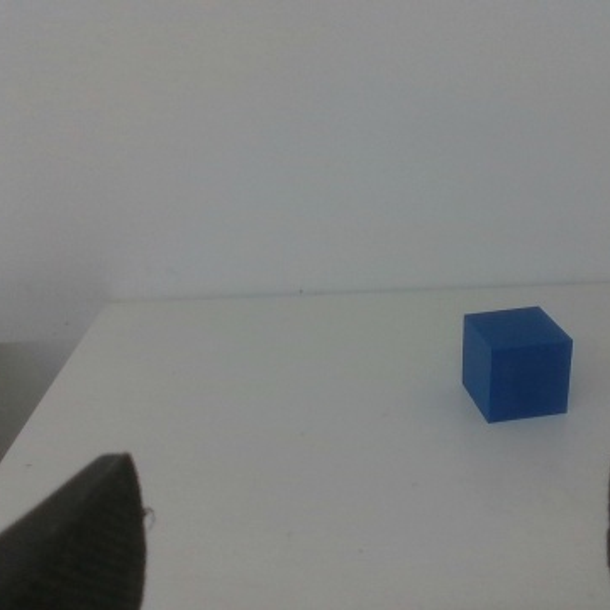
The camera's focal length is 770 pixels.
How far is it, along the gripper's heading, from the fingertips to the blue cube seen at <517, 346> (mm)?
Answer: 306 millimeters
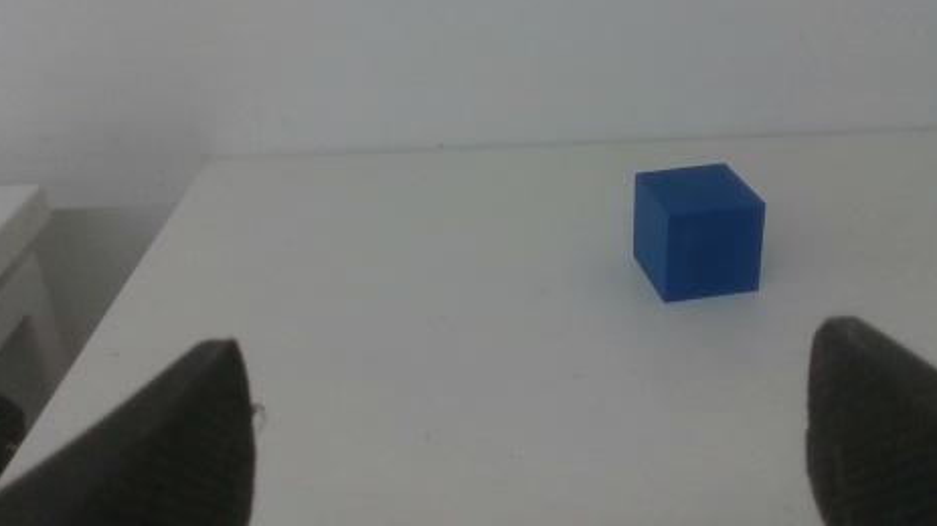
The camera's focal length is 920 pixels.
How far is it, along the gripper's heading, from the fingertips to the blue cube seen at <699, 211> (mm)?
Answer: 306 millimeters
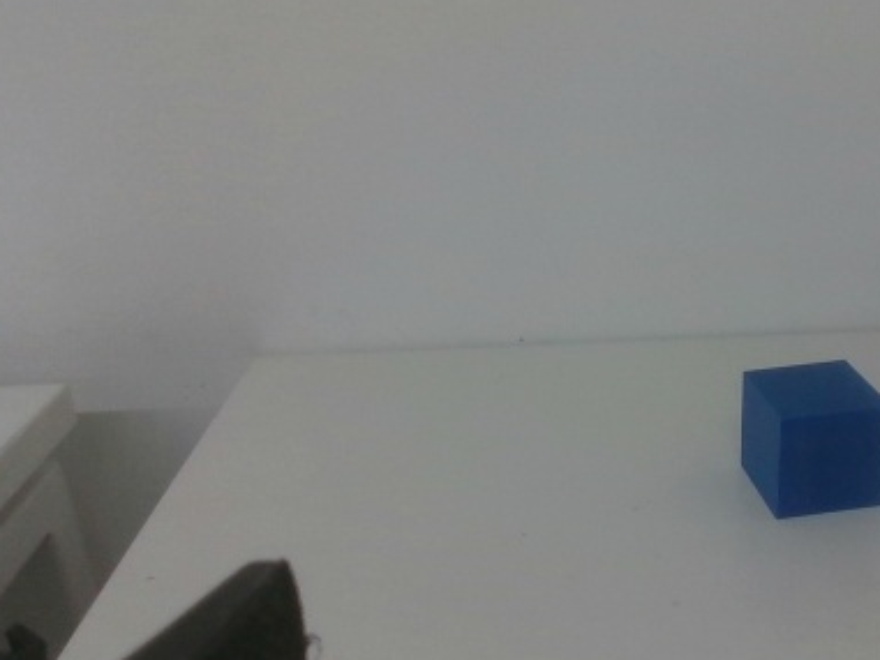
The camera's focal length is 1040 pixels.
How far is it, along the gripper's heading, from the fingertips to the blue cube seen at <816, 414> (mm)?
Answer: 306 millimeters
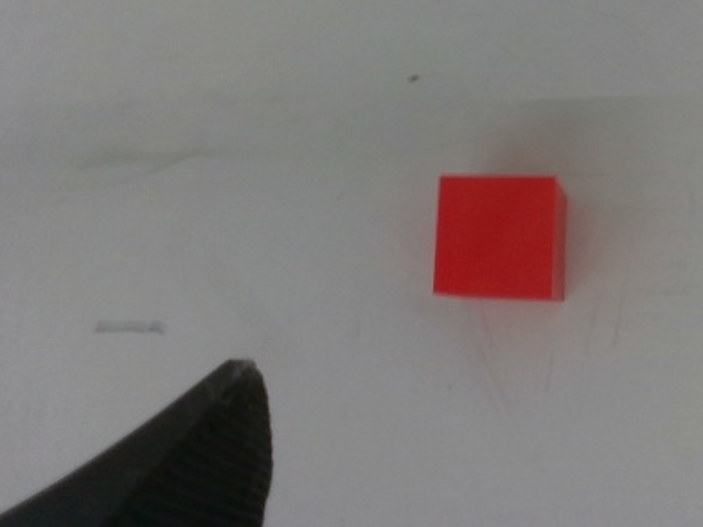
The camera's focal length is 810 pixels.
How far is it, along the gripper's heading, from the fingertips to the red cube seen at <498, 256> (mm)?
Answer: 203 millimeters
